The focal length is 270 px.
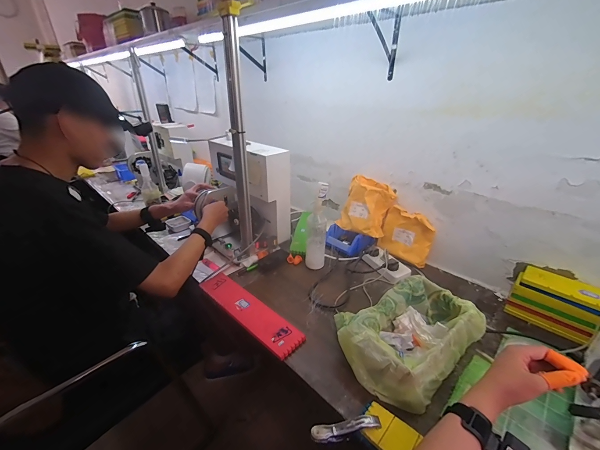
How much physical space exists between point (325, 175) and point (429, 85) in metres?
0.487

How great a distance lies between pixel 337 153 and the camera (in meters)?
1.044

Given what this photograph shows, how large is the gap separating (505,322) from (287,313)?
55.0 cm

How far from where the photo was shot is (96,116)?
0.683m

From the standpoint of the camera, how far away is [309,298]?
763mm

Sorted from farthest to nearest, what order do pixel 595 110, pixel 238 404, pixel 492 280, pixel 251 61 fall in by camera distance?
pixel 251 61 → pixel 238 404 → pixel 492 280 → pixel 595 110

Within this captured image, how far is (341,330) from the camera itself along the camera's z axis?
1.839ft

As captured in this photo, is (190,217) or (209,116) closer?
(190,217)

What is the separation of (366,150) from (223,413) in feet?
3.559

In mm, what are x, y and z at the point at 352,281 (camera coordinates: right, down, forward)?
(160, 172, 830)

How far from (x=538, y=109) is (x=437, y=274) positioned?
0.500 meters

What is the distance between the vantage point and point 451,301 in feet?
2.013

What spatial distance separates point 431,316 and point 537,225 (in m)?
0.348

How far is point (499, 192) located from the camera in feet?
2.325

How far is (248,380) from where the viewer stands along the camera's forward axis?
109.3cm

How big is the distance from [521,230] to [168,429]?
1.378 metres

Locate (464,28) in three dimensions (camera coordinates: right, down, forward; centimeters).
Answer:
(39.2, -46.8, 64.6)

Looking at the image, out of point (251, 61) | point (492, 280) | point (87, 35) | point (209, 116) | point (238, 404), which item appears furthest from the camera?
point (87, 35)

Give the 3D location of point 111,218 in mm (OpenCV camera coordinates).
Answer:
(-652, -22, 938)

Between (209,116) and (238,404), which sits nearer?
(238,404)

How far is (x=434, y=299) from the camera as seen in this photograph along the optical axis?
65.0 cm

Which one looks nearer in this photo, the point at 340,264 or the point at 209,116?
the point at 340,264

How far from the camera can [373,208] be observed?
91.8cm
